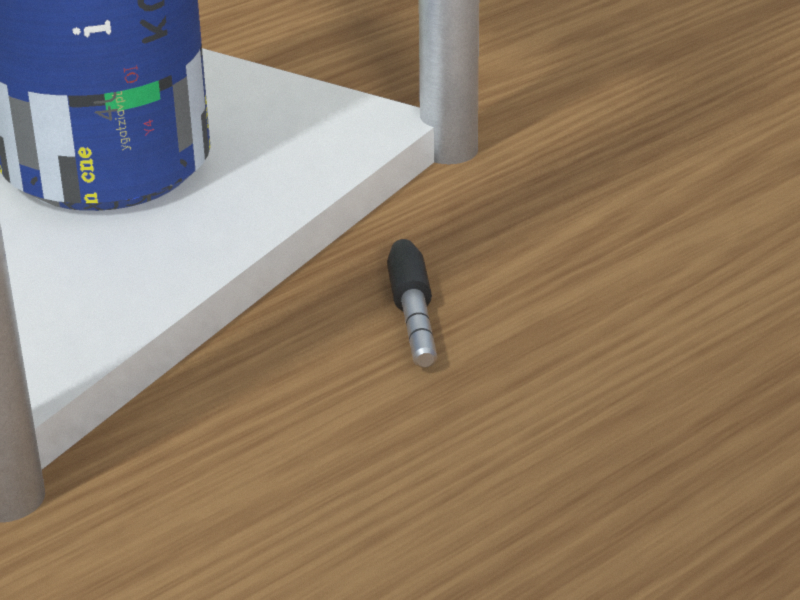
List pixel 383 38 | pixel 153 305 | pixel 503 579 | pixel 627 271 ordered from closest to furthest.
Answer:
pixel 503 579 → pixel 153 305 → pixel 627 271 → pixel 383 38

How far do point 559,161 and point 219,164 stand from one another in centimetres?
10.8

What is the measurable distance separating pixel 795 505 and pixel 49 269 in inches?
8.19

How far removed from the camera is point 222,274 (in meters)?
0.466

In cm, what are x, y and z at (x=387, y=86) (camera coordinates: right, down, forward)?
(-0.4, -7.3, 58.9)

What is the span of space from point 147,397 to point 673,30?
0.275 m

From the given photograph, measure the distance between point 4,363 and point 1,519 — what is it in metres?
0.043

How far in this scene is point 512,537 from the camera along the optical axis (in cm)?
39.3

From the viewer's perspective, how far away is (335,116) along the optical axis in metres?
0.544

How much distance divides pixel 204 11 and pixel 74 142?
18.0 centimetres

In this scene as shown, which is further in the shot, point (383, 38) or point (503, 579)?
point (383, 38)

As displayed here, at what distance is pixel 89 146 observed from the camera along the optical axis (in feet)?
1.568

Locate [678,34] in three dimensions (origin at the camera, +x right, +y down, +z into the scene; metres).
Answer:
(0.101, -0.096, 0.621)

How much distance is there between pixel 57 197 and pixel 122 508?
120 mm

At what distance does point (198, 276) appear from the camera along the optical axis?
0.465 m

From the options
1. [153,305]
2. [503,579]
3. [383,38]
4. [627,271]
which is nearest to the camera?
[503,579]

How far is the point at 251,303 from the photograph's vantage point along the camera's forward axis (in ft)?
1.560

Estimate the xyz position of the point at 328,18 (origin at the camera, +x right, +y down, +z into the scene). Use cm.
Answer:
(-2.7, -10.5, 63.8)

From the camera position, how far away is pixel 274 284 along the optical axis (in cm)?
48.3

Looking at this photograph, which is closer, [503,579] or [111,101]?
[503,579]

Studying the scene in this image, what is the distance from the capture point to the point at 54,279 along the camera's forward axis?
0.465 m

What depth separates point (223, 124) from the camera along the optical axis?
1.773 ft
